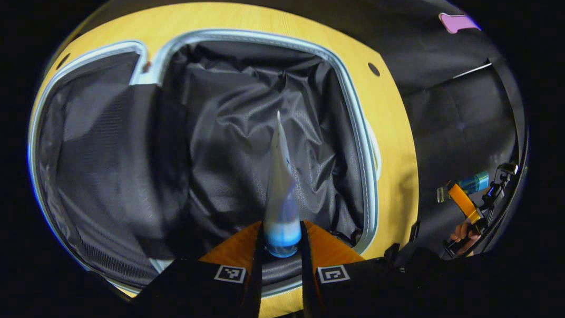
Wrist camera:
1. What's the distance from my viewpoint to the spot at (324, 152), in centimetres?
22.2cm.
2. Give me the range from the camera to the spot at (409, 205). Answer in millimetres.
341mm.
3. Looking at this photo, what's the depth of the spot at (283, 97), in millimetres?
216mm.
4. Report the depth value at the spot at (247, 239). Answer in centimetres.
10.4cm.
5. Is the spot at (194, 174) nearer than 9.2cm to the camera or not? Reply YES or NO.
NO.
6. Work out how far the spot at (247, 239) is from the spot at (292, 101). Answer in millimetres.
198mm.
